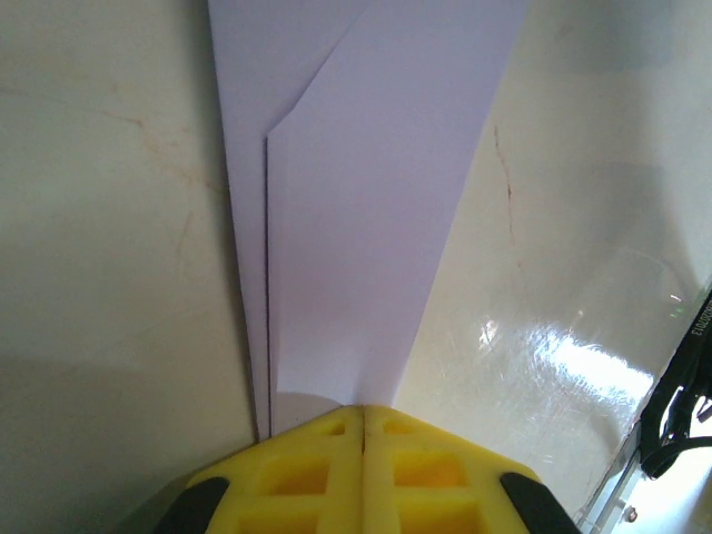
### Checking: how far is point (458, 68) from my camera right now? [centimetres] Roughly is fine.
approx. 9 cm

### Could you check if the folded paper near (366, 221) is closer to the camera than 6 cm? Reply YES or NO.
NO

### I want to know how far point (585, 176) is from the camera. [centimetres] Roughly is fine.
approx. 14 cm

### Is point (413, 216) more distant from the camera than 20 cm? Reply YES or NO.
NO

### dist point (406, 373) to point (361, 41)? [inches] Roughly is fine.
approx. 3 in

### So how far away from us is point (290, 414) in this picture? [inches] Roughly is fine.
approx. 3 in

